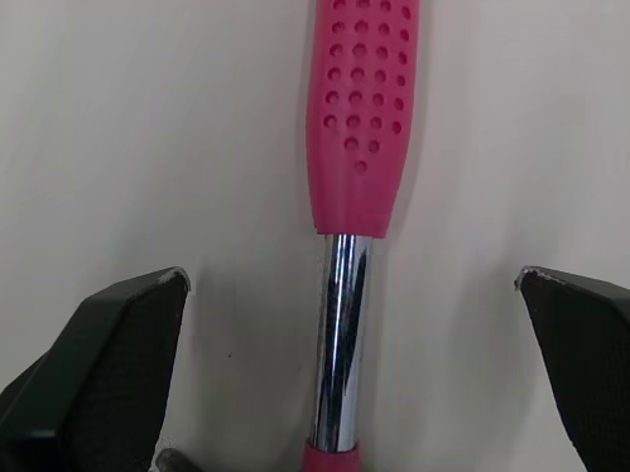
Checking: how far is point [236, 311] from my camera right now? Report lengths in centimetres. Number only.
10.6
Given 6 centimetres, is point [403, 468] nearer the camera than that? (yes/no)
no
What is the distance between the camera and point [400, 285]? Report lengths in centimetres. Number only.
10.8
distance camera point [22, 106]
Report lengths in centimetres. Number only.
10.9
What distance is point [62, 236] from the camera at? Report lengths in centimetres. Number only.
10.7
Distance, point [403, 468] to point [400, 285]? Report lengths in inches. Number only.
1.6
